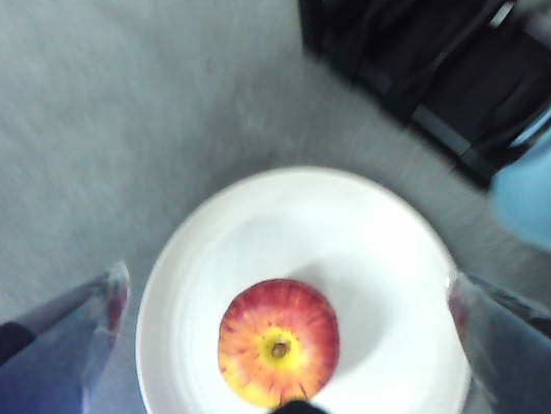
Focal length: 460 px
* **apple (x, y):** (278, 341)
* **sensor-to-spot at (304, 135) distance:** 33.8 cm.
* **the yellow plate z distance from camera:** Not found.
* **depth order the spot at (278, 354) vs the spot at (321, 195) - farther:** The spot at (321, 195).
